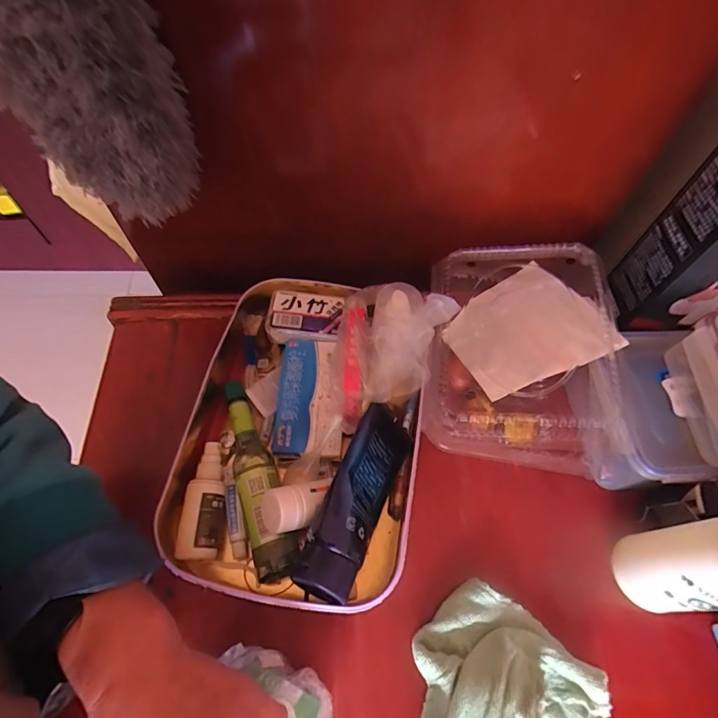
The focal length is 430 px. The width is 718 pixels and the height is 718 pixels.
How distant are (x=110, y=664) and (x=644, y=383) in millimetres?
472

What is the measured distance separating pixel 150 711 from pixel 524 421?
0.37 meters

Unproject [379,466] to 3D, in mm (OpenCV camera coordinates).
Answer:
(19, 96, 383)

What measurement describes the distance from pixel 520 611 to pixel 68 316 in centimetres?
153.3

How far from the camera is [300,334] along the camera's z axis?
0.45m

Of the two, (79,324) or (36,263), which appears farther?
(79,324)

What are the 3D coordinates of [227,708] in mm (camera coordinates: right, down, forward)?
(-77, 206, 251)

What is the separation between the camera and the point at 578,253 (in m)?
0.44

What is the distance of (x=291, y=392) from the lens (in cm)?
42.3

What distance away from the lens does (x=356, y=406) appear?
14.79 inches

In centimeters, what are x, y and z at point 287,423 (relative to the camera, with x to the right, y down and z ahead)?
(-6.8, 6.2, 40.9)

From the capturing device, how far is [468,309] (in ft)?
1.59

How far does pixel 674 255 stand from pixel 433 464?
0.29 metres

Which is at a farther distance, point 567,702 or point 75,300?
point 75,300

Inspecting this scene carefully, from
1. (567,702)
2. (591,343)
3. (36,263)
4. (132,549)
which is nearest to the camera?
(132,549)

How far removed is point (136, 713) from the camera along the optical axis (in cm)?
23.1

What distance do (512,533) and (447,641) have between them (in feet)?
0.42

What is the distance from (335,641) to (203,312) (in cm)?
36.8

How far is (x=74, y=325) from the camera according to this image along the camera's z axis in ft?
4.66

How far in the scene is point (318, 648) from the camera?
1.172 ft

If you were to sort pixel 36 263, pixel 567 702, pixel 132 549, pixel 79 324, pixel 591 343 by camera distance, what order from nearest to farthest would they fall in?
pixel 132 549 < pixel 567 702 < pixel 591 343 < pixel 36 263 < pixel 79 324

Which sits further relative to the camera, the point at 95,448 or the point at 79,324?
the point at 79,324

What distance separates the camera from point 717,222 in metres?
0.35
